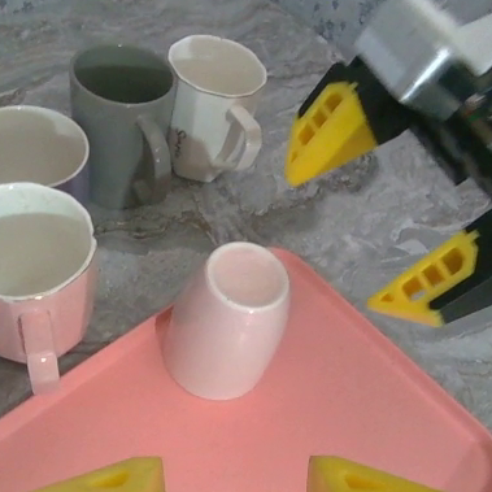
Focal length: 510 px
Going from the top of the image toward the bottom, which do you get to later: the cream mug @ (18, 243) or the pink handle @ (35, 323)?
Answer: the pink handle
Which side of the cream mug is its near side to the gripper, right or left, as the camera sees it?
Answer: right
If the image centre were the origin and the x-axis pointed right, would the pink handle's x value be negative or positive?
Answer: negative
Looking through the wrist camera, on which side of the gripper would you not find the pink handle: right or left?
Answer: right
